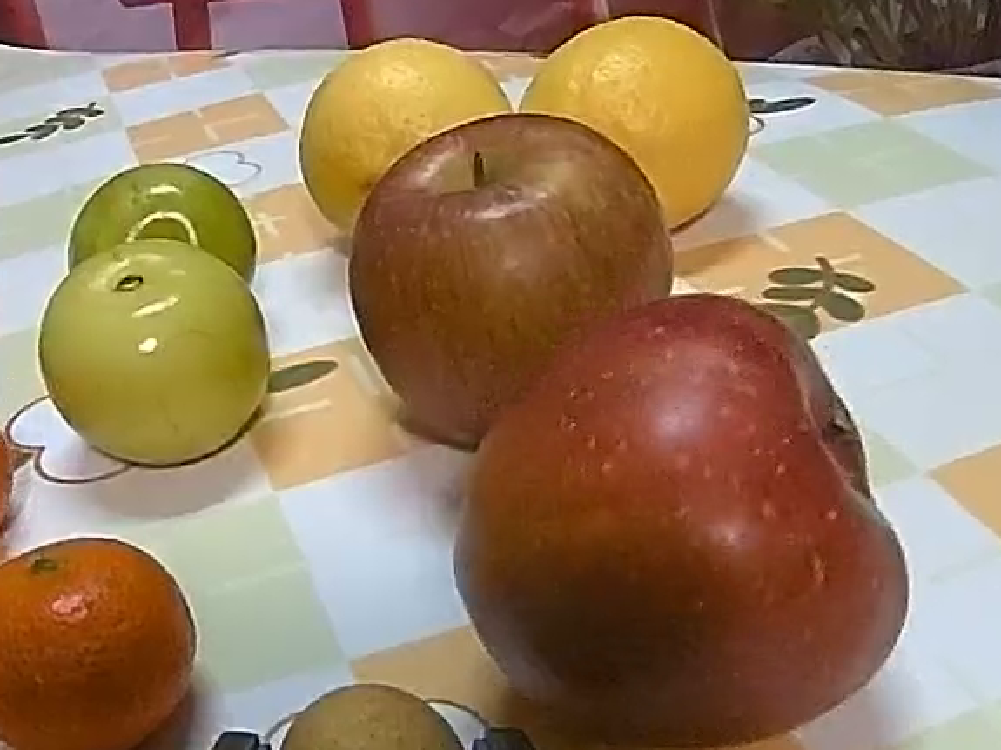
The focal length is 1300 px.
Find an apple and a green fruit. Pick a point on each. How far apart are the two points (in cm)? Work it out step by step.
Apple: pixel (674, 545), depth ~ 13.6 cm
Green fruit: pixel (152, 334), depth ~ 25.5 cm
Offset across the image ~ 8.1 cm
Depth offset = 25.5 - 13.6 = 11.9 cm
Distance = sqrt(offset across the image**2 + depth offset**2) = sqrt(8.1**2 + 11.9**2) = 14.4 cm
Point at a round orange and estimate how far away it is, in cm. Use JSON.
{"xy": [73, 648], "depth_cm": 19.1}
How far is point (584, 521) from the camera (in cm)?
14.1
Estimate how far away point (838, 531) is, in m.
0.137
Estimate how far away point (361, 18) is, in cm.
95.7
